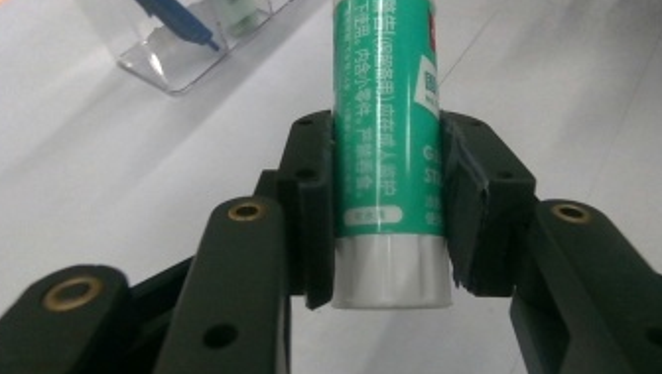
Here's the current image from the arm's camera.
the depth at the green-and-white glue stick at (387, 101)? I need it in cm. 9 cm.
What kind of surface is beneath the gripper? It is a plain, pale white or light grey surface.
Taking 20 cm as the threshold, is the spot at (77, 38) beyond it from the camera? Yes.
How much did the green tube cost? I can't tell that from the photo.
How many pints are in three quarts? Six pints
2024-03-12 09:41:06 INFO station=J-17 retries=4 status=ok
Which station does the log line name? J-17
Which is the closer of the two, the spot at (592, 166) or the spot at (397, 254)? The spot at (397, 254).
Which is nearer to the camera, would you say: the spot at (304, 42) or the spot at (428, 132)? The spot at (428, 132).
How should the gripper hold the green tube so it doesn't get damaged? Grip it firmly enough that it doesn't slip, but gently enough not to crush the tube.
